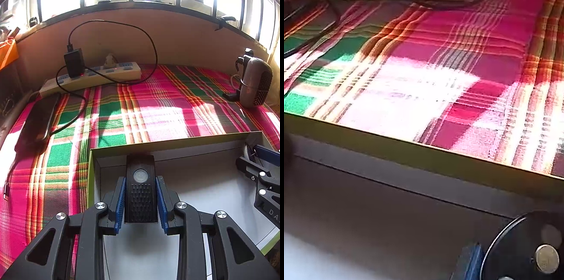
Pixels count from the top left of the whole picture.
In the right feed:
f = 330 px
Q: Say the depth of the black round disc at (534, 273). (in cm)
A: Roughly 9.9 centimetres
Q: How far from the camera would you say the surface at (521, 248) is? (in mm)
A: Roughly 105 millimetres
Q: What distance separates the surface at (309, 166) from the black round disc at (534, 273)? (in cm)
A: Roughly 13.2 centimetres
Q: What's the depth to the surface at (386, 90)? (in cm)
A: Roughly 21.7 centimetres
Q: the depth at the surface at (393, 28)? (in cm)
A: Roughly 28.1 centimetres
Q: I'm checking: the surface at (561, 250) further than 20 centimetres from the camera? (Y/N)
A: N
